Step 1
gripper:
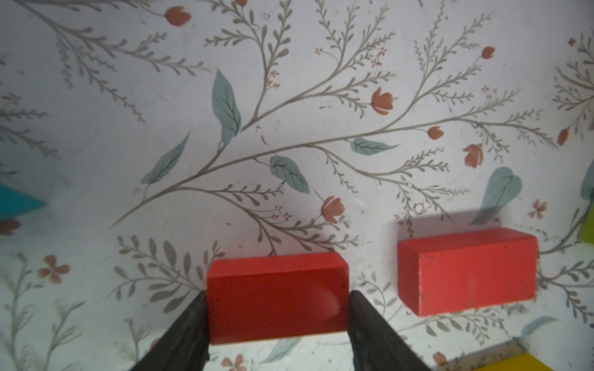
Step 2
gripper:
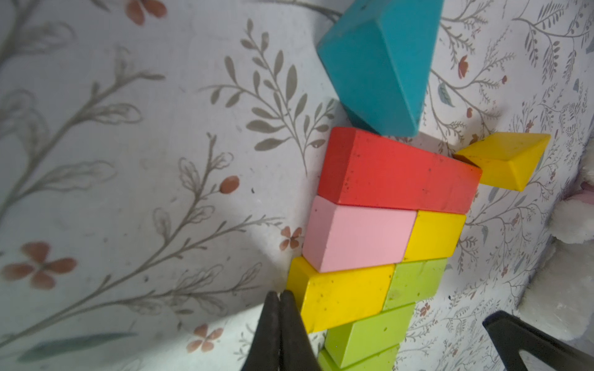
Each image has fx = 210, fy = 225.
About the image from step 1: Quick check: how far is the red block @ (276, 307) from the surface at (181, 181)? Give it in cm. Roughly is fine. 6 centimetres.
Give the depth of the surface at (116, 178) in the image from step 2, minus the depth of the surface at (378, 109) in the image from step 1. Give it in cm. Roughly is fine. -3 centimetres.
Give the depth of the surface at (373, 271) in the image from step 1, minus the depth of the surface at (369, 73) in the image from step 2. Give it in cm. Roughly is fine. 3 centimetres.
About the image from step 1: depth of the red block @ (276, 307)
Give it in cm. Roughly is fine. 8 centimetres.
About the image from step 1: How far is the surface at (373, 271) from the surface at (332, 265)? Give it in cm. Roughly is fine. 3 centimetres.
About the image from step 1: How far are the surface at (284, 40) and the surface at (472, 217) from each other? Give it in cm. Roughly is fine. 12 centimetres.
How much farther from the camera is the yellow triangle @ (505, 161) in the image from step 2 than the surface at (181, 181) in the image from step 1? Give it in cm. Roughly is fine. 3 centimetres.
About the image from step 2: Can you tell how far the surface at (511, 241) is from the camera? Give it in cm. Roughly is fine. 26 centimetres.
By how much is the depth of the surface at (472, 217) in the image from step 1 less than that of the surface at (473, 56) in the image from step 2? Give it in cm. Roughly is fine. 2 centimetres.
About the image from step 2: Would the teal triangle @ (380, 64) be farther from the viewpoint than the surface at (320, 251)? No.
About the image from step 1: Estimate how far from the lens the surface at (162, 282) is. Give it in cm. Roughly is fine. 10 centimetres.
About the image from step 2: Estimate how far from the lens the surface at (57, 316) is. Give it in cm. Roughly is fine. 7 centimetres.
